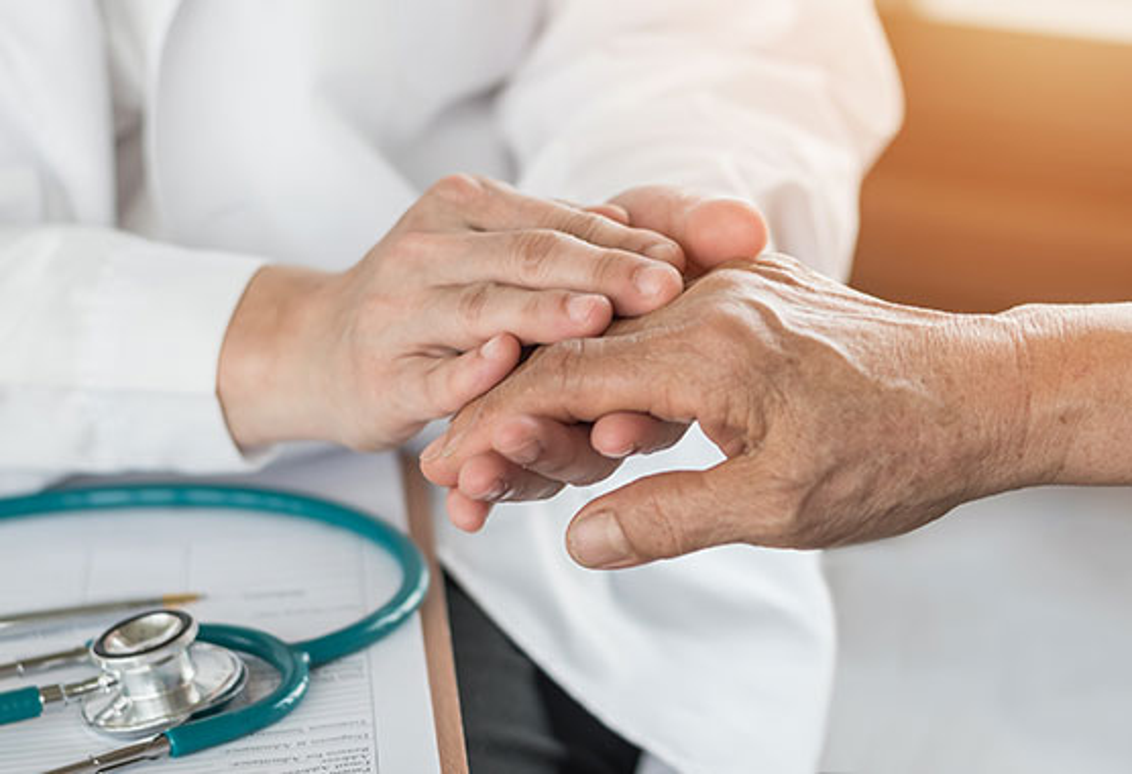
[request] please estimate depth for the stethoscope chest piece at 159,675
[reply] 57.8 centimeters
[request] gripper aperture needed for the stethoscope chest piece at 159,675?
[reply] 4.5 centimeters
